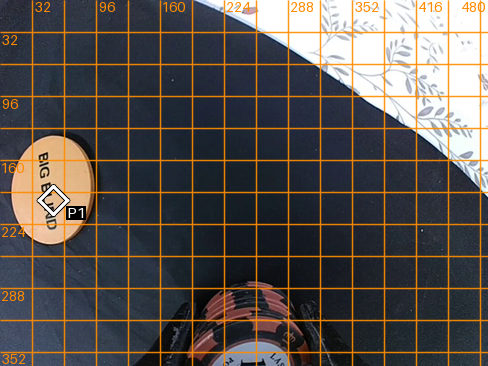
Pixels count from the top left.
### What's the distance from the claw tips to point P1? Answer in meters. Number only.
0.095

